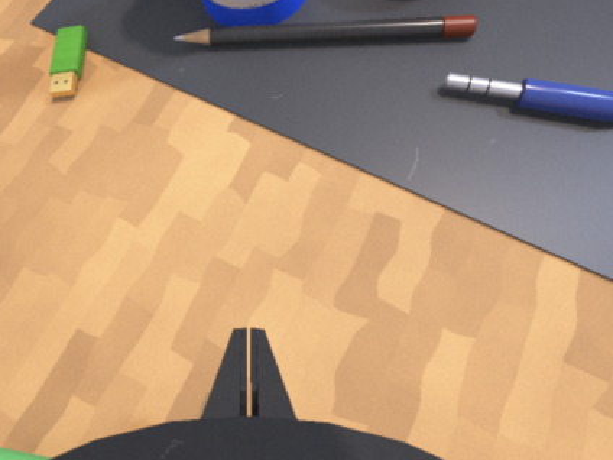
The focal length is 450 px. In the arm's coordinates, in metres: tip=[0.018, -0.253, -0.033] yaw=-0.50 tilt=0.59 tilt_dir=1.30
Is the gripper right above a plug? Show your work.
Plug: pixel (542, 96)
Going straight down, the gripper lands at: (273, 361)
Gap right in the picture ≈ 0.113 m
Gap up in the picture ≈ 0.098 m
Picture right, in the arm's axes = (cos(yaw), sin(yaw)) = (cos(-0.50), sin(-0.50)) = (0.878, -0.479)
Picture up, in the arm's axes = (-sin(yaw), cos(yaw)) = (0.479, 0.878)
Move = gap right × picture right + gap up × picture up = 0.113 × (0.878, -0.479) + 0.098 × (0.479, 0.878) = (0.146, 0.032) m
Goal = tip + move = (0.018, -0.253) + (0.146, 0.032) = (0.164, -0.221) m
Distance to move = √(0.146² + 0.032²) = 0.149 m
Lined up (within 0.02 m)? 0.149 ≥ 0.02, so no
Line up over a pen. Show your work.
Pen: pixel (336, 31)
Going straight down, the gripper lands at: (273, 361)
Gap right in the picture ≈ 0.035 m
Gap up in the picture ≈ 0.146 m
Picture right, in the arm's axes = (cos(yaw), sin(yaw)) = (cos(-0.50), sin(-0.50)) = (0.878, -0.479)
Picture up, in the arm's axes = (-sin(yaw), cos(yaw)) = (0.479, 0.878)
Move = gap right × picture right + gap up × picture up = 0.035 × (0.878, -0.479) + 0.146 × (0.479, 0.878) = (0.101, 0.111) m
Goal = tip + move = (0.018, -0.253) + (0.101, 0.111) = (0.119, -0.142) m
Distance to move = √(0.101² + 0.111²) = 0.150 m
Already lined up (within 0.02 m)? 0.150 ≥ 0.02, so no
